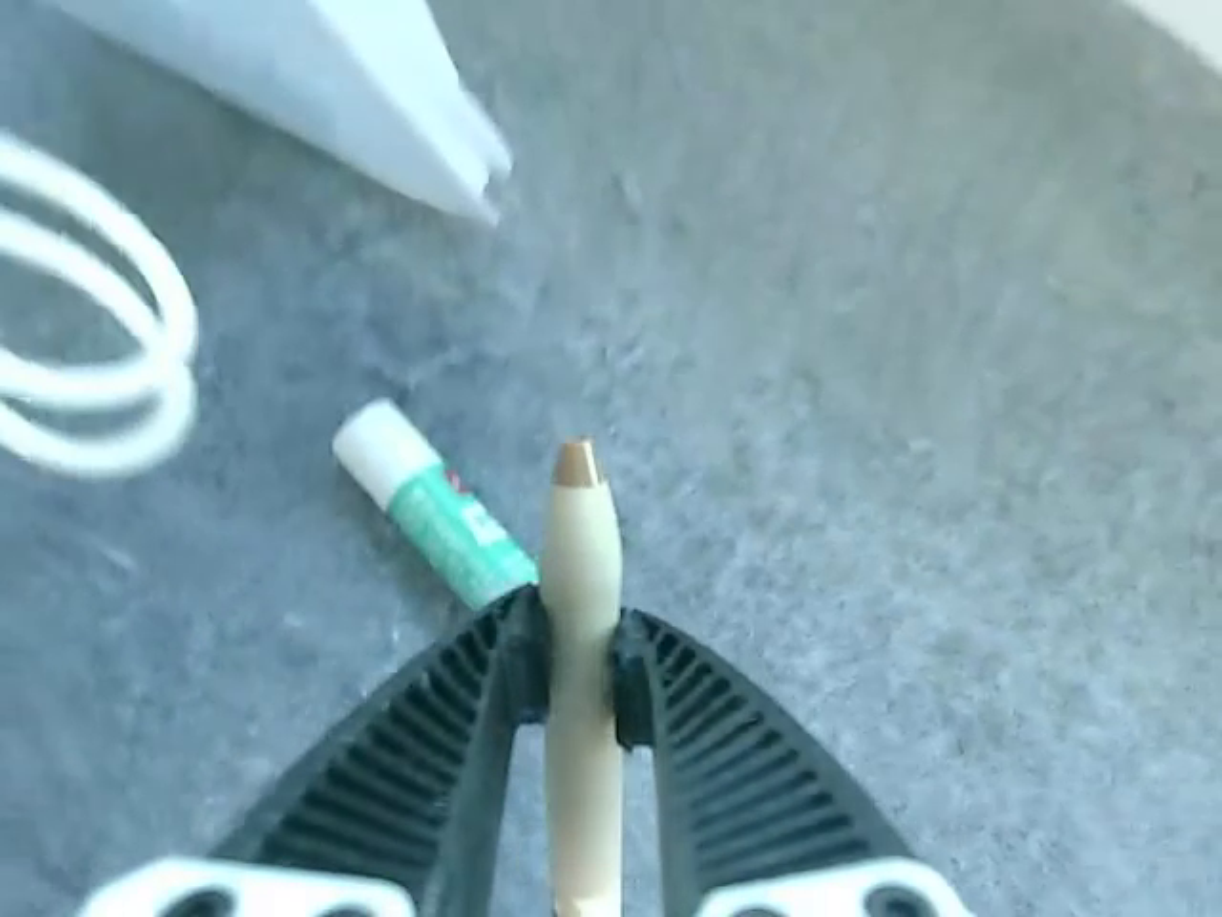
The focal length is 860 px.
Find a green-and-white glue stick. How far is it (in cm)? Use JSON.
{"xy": [379, 447], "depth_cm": 22.2}
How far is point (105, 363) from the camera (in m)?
0.226
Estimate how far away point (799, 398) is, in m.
0.270
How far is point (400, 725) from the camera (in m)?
0.098
